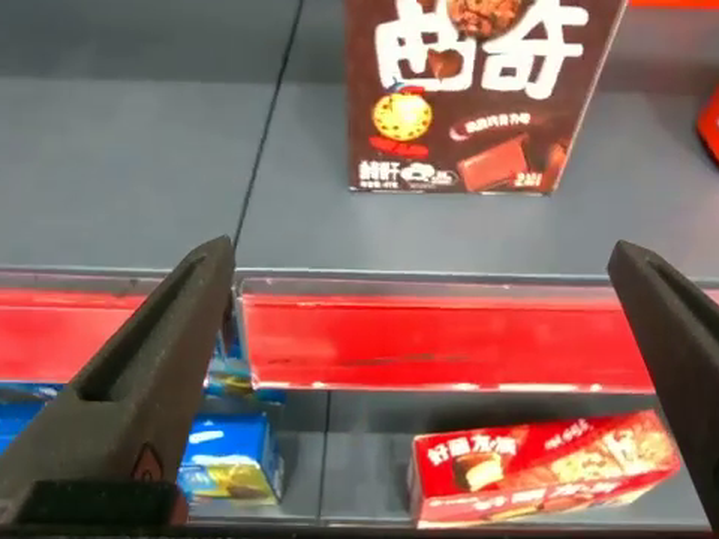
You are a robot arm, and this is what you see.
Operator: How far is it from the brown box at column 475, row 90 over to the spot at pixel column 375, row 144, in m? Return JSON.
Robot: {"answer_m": 0.04}
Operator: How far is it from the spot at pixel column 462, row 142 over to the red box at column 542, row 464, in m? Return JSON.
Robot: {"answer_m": 0.34}
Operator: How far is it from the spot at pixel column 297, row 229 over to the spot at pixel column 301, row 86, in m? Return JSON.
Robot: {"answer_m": 0.10}
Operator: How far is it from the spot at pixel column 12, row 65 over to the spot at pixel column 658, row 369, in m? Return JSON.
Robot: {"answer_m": 0.34}
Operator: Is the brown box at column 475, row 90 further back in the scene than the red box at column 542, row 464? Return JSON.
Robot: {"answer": false}
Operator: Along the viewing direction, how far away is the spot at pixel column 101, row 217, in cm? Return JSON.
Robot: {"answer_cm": 21}
